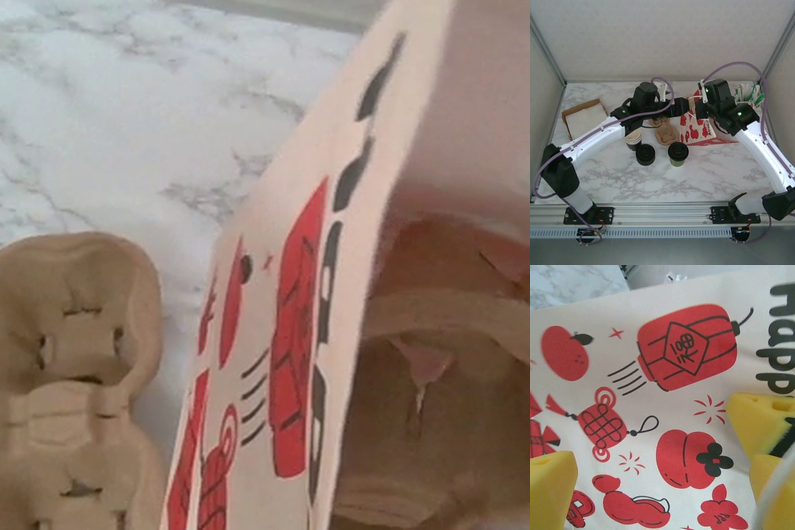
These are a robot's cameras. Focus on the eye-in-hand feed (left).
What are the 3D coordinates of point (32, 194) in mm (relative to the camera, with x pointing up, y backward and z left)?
(46, -492, 156)

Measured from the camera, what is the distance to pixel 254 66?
1.765 feet

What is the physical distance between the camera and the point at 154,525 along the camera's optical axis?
0.33 meters

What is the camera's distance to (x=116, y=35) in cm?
55.8

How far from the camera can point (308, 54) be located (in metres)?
0.54

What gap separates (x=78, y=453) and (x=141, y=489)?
41 mm

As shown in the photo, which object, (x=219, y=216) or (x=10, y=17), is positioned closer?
(x=219, y=216)

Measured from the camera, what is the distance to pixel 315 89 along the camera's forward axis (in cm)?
52.6

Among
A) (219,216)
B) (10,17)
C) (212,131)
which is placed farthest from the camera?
(10,17)

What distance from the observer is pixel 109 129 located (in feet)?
1.69

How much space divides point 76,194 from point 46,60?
124 millimetres

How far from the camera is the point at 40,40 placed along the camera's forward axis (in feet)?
1.83

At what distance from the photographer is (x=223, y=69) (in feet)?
1.77

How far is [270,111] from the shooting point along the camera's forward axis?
517 millimetres

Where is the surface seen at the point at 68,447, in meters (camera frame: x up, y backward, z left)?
(-0.092, -0.355, 0.098)

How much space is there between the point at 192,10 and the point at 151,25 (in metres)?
0.04

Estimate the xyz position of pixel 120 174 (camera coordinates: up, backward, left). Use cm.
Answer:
(6.0, -49.6, 9.7)

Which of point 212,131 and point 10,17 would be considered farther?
point 10,17

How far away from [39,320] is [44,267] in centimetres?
3.7

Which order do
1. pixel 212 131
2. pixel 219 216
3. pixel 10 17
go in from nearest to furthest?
pixel 219 216
pixel 212 131
pixel 10 17

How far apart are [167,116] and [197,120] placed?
0.073 feet

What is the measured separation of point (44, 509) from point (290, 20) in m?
0.39
